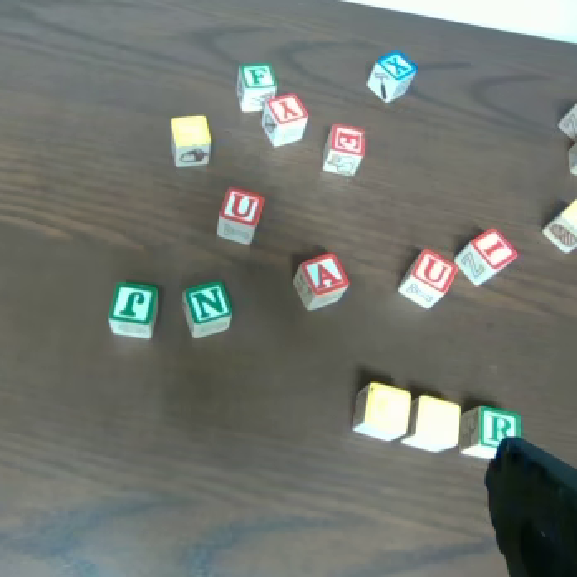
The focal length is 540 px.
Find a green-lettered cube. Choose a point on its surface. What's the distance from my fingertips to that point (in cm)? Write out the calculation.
Where the fingertips would meet: at (230, 469), depth: about 9.5 cm
Green-lettered cube: at (135, 305), depth: about 38.3 cm
Ahead = object depth - fingertip depth = 38.3 - 9.5 = 28.8 cm
Right of the fingertips: about -7.0 cm
Down from the fingertips: about -1.5 cm
Total distance = sqrt(ahead^2 + right^2 + down^2) = sqrt(28.8^2 + (-7.0)^2 + (-1.5)^2) = 29.7 cm
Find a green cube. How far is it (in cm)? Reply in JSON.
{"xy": [491, 425], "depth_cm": 37.1}
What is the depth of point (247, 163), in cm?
48.4
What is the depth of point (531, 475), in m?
0.080
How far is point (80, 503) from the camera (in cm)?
35.2
